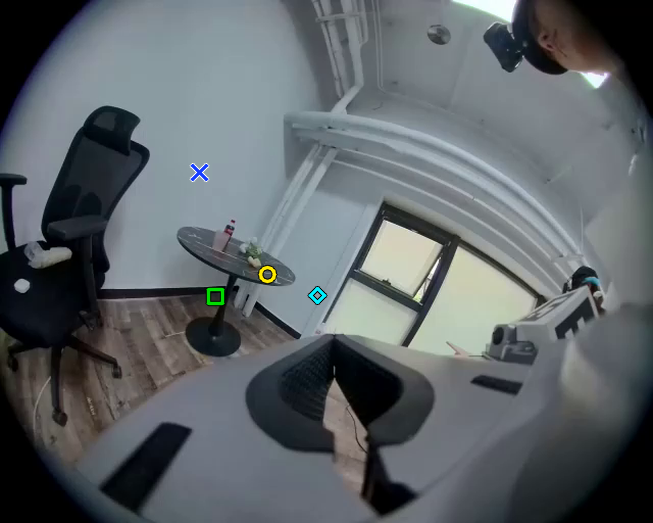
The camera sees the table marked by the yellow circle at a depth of 0.81 m.
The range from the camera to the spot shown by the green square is 1.42 m.
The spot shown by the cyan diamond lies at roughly 1.48 m from the camera.
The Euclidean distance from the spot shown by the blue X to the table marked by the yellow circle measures 0.96 m.
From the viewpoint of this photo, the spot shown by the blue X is 0.85 m away.
